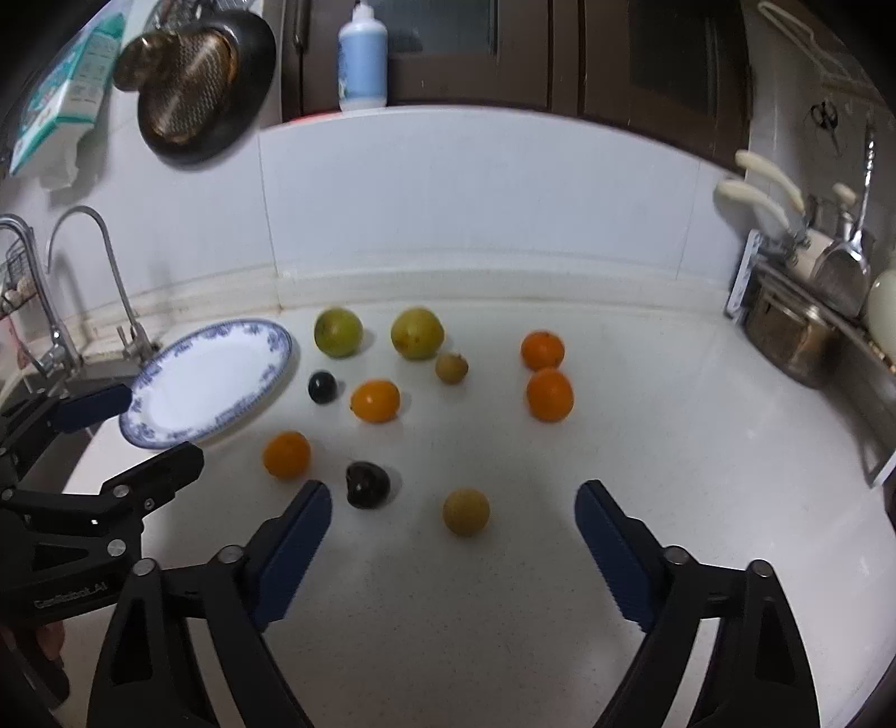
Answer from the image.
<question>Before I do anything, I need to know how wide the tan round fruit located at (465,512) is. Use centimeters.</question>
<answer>2.6 centimeters or so.</answer>
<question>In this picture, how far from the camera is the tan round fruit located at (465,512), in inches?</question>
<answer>About 7.1 inches.</answer>
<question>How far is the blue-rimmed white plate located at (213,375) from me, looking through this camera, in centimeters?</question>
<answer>The camera is 30.0 centimeters from the blue-rimmed white plate located at (213,375).</answer>
